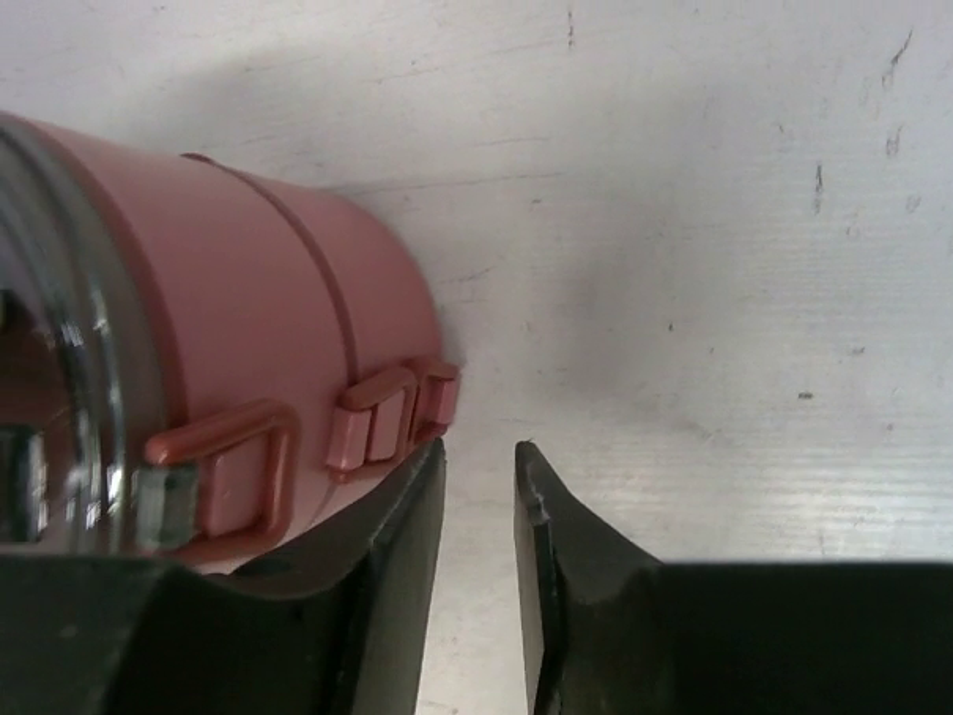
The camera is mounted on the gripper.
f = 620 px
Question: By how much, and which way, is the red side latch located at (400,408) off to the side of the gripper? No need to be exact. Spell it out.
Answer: left: three centimetres

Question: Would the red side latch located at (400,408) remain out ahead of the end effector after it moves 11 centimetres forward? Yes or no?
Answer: no

